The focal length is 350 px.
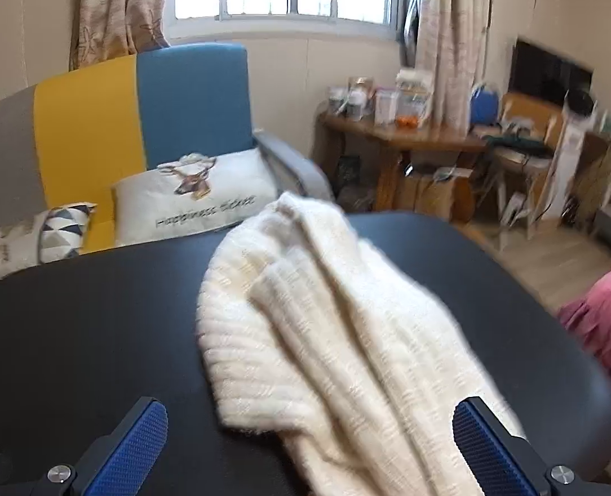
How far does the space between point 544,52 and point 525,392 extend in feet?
8.73

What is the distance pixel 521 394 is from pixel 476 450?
32.6 cm

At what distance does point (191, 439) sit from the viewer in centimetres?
29.1

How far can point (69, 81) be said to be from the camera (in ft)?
3.08

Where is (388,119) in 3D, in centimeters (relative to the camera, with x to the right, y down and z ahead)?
(36.7, -59.3, 147.8)

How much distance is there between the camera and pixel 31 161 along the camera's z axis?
945 mm

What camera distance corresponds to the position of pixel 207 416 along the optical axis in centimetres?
31.5

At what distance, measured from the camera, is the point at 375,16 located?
1.59 meters

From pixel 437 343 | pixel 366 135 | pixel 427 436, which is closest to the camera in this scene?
pixel 427 436

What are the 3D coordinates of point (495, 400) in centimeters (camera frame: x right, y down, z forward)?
(18.8, 14.2, 28.0)

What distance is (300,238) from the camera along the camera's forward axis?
45.4cm

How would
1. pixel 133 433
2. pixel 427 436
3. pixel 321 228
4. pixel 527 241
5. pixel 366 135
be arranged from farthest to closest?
pixel 527 241, pixel 366 135, pixel 321 228, pixel 427 436, pixel 133 433

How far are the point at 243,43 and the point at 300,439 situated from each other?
1619 millimetres

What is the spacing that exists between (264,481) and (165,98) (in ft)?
4.02

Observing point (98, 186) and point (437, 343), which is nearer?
point (437, 343)

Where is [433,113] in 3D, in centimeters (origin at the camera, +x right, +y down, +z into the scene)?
(65.8, -72.5, 164.8)

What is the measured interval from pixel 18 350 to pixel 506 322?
28.50 inches

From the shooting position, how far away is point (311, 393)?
0.29 m

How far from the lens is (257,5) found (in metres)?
1.38

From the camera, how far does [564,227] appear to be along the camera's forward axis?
2.21 meters

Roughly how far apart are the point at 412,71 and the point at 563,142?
1.26 metres

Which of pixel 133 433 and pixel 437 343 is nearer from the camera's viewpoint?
pixel 133 433
